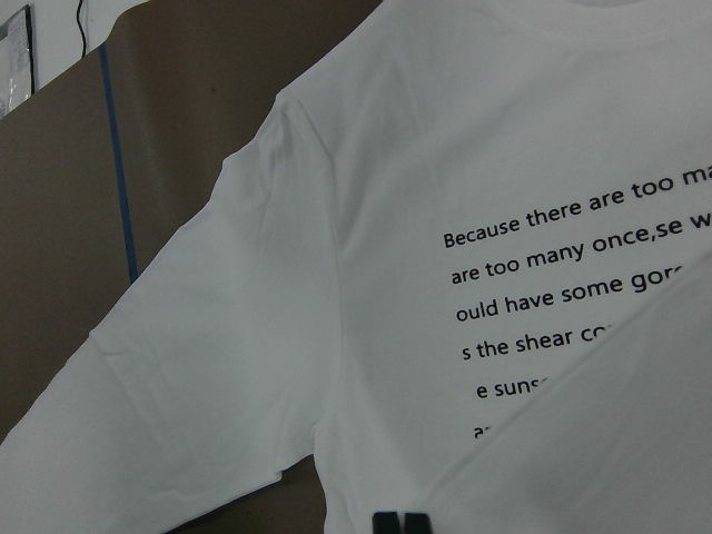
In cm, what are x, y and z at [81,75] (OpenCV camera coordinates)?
(-27.6, -19.1, 51.4)

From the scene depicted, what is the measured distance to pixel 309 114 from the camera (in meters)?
0.377

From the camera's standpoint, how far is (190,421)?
39.9 cm

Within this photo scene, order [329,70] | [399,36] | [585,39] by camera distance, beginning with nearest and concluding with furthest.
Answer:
[585,39] < [399,36] < [329,70]

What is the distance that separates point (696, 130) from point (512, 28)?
0.120 meters

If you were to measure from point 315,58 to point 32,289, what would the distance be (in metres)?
0.369

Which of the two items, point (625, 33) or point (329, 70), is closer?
point (625, 33)

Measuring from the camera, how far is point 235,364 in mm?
384

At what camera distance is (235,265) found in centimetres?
39.5

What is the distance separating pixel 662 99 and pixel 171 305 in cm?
36.8

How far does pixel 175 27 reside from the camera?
0.456 meters

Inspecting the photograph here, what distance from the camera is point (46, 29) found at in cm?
74.3

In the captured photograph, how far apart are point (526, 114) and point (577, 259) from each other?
91 millimetres

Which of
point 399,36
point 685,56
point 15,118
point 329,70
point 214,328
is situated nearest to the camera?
point 685,56

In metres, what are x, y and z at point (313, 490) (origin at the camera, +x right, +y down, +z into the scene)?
(-0.030, 0.150, 0.344)

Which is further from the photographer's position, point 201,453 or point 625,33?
point 201,453

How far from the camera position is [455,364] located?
30.6cm

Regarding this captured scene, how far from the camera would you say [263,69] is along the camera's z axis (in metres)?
0.403

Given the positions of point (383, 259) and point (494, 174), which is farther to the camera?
point (383, 259)

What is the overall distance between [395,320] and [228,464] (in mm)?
169

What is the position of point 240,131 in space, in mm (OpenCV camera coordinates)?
(-92, -106, 408)

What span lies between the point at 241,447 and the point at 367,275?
0.520 ft

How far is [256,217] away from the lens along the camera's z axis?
390mm
